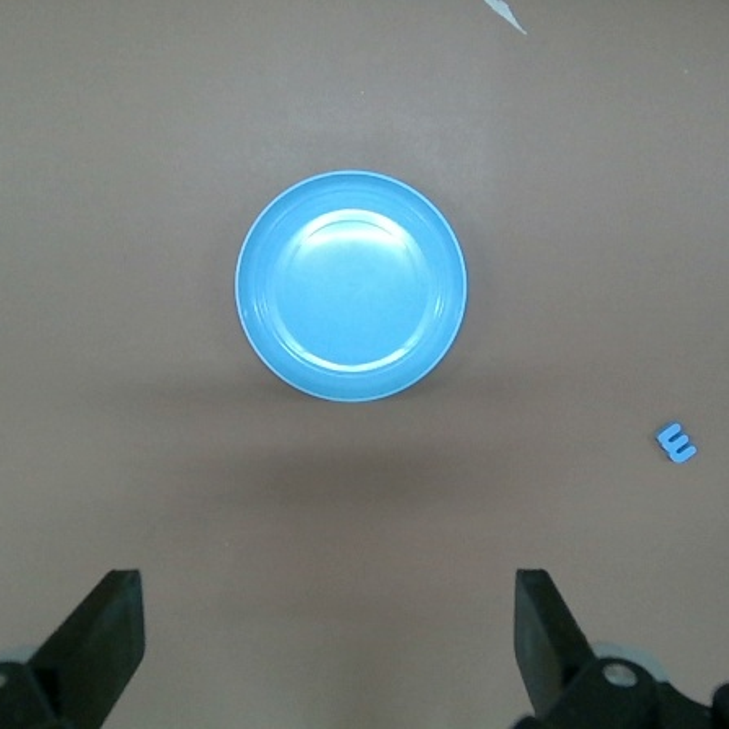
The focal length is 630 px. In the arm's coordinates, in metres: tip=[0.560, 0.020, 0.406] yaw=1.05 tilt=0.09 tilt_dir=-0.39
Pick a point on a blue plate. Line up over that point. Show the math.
Blue plate: pixel (353, 271)
Going straight down, the gripper lands at: (353, 334)
Offset right in the image ≈ 0.002 m
Offset up in the image ≈ 0.055 m
Image right, in the arm's axes = (cos(yaw), sin(yaw)) = (cos(1.05), sin(1.05)) = (0.498, 0.867)
Image up, in the arm's axes = (-sin(yaw), cos(yaw)) = (-0.867, 0.498)
Move = offset right × image right + offset up × image up = 0.002 × (0.498, 0.867) + 0.055 × (-0.867, 0.498) = (-0.047, 0.029) m
Goal = tip + move = (0.560, 0.020) + (-0.047, 0.029) = (0.513, 0.049) m
Distance to move = √((-0.047)² + 0.029²) = 0.055 m
Lined up already (within 0.02 m)? 0.055 ≥ 0.02, so no
